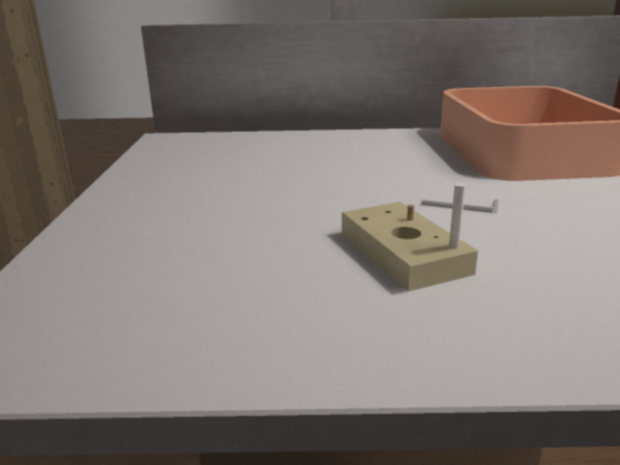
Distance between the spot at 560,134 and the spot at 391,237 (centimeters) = 28
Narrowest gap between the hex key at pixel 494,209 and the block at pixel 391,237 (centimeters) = 5
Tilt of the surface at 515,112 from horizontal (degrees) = 90
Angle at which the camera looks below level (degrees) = 25
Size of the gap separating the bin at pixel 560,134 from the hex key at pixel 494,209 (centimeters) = 7
